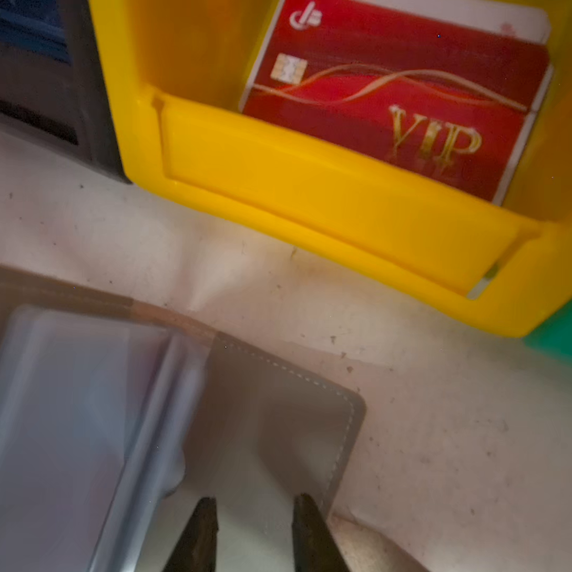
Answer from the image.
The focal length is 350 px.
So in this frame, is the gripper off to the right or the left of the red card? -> left
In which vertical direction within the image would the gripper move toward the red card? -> up
